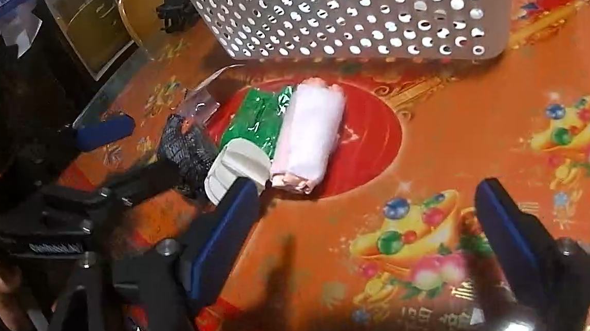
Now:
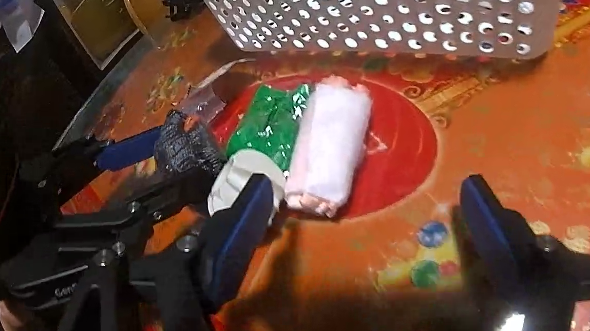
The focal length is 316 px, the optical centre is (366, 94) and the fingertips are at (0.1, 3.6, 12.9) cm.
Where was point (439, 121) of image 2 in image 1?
[404, 114]
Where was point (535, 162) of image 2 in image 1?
[489, 148]
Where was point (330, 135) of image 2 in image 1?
[309, 127]
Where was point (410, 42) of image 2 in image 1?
[379, 48]
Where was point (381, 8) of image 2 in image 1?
[353, 19]
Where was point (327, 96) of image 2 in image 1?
[307, 95]
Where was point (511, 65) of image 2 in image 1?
[470, 66]
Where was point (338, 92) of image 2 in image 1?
[316, 91]
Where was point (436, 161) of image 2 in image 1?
[401, 148]
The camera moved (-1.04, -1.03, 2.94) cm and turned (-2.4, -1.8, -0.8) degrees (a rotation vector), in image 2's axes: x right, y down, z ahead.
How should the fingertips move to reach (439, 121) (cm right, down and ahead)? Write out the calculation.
Same point in image 1: (404, 114)
Lens distortion: small
Without the rotation = (404, 114) rotated by (2.4, 1.8, 0.8) degrees = (414, 101)
Parallax in x = 414 - 439 = -25 px
Pixels from centre = 414 - 366 = 48 px
Depth = (focal length · move right - pixels from centre · move ahead) / parallax = (316 · (-1.04) - 48 · 2.94) / (-25) = (-328.64 - 141.12) / (-25) = -469.76 / (-25) = 18.8 cm
Right of the camera = (x - centre x) · depth / focal length = (439 - 366) · 18.8 / 316 = 4.3 cm
Down from the camera = (y - centre y) · depth / focal length = (121 - 94) · 18.8 / 316 = 1.6 cm
From the fingertips = (right, down, depth) - fingertips = (4.3, 1.6, 18.8) - (0.1, 3.6, 12.9) = (4.2, -2.0, 5.9) cm
Would the fingertips close on that exact spot? no
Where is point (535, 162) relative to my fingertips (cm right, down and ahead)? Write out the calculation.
Same point in image 1: (489, 148)
Lens distortion: too large to triangulate
Estimated depth ≈ 14.4 cm
Right of the camera ≈ 8.7 cm
Down from the camera ≈ 3.5 cm
From the fingertips = (right, down, depth) - fingertips = (8.7, 3.5, 14.4) - (0.1, 3.6, 12.9) = (8.6, -0.1, 1.5) cm
Would the fingertips close on that exact spot? no
